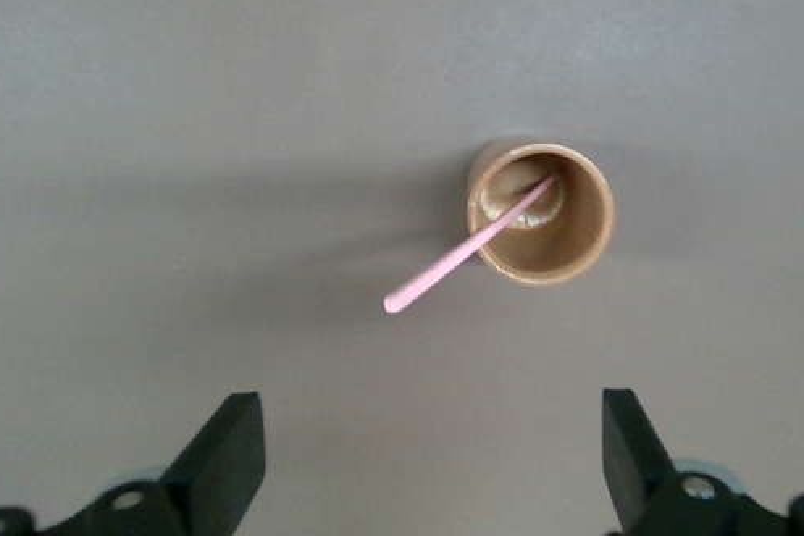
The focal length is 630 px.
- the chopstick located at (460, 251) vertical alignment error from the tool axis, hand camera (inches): 0.2 up
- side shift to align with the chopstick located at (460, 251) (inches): 0.2 to the right
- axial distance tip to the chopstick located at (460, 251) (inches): 6.0
